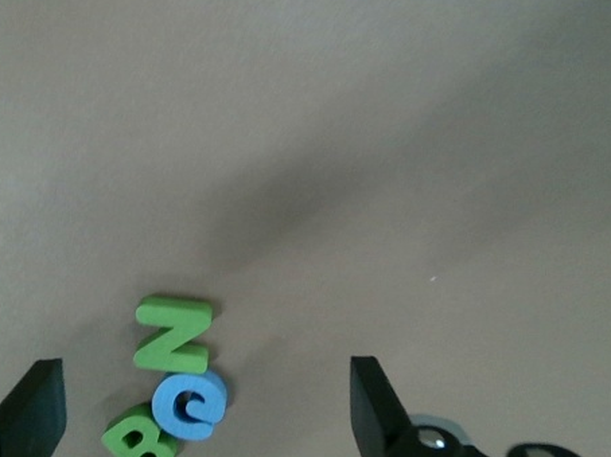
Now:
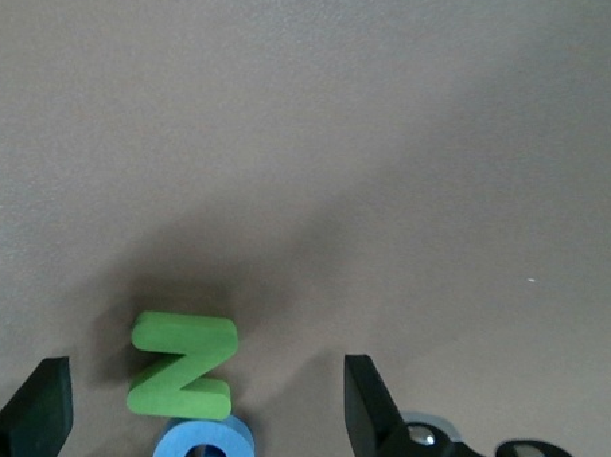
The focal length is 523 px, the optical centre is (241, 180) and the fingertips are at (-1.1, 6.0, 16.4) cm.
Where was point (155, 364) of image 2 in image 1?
[153, 333]
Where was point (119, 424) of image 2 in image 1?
[130, 374]
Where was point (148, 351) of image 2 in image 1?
[148, 325]
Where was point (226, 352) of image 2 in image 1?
[203, 326]
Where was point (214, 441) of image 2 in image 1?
[195, 389]
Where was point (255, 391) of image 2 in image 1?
[227, 353]
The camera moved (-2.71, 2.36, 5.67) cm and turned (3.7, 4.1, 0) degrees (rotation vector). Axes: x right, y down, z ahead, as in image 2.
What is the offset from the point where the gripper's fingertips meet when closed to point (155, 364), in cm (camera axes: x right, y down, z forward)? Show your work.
Same point in image 1: (153, 333)
Lens distortion: small
Corrected for the turn = (153, 333) rotated by (-3.7, -4.1, 0) degrees = (112, 373)
Disparity in x = 112 - 155 = -43 px
Pixels from centre = 112 - 241 = -129 px
Depth = (focal length * move right - pixels from centre * move ahead) / disparity = (523 * (-2.71) - (-129) * 5.67) / (-43) = (-1417.33 - (-731.43)) / (-43) = -685.9 / (-43) = 16.0 cm
Right of the camera = (x - centre x) * depth / focal length = (155 - 241) * 16.0 / 523 = -2.6 cm
Down from the camera = (y - centre y) * depth / focal length = (364 - 180) * 16.0 / 523 = 5.6 cm
From the fingertips = (right, down, depth) - fingertips = (-2.6, 5.6, 16.0) - (-1.1, 6.0, 16.4) = (-1.5, -0.4, -0.4) cm
Would closing now pinch that exact spot? yes
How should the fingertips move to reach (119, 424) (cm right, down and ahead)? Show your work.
Same point in image 1: (130, 374)
Lens distortion: small
Corrected for the turn = (130, 374) rotated by (-3.7, -4.1, 0) degrees = (87, 417)
Disparity in x = 87 - 119 = -32 px
Pixels from centre = 87 - 241 = -154 px
Depth = (focal length * move right - pixels from centre * move ahead) / disparity = (523 * (-2.71) - (-154) * 5.67) / (-32) = (-1417.33 - (-873.18)) / (-32) = -544.15 / (-32) = 17.0 cm
Right of the camera = (x - centre x) * depth / focal length = (119 - 241) * 17.0 / 523 = -4.0 cm
Down from the camera = (y - centre y) * depth / focal length = (424 - 180) * 17.0 / 523 = 7.9 cm
From the fingertips = (right, down, depth) - fingertips = (-4.0, 7.9, 17.0) - (-1.1, 6.0, 16.4) = (-2.9, 1.9, 0.6) cm
Would closing now pinch that exact spot? no
